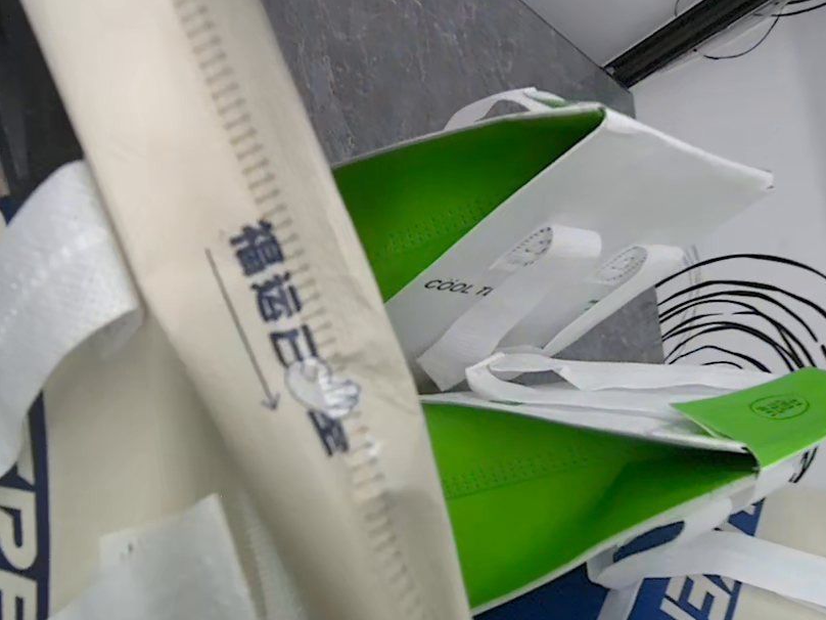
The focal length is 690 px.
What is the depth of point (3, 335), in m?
0.11
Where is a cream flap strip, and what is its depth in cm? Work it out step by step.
Position in the image: (239, 242)
Edges: (197, 390), (385, 316)
Span in pixels = √((385 - 197)² + (390 - 316)²) = 202 px
Physical span ≈ 2.8 cm
Depth = focal length · physical span / span in pixels = 690 · 2.8 / 202 = 9.6 cm
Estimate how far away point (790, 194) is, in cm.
72.4
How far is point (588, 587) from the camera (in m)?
0.34
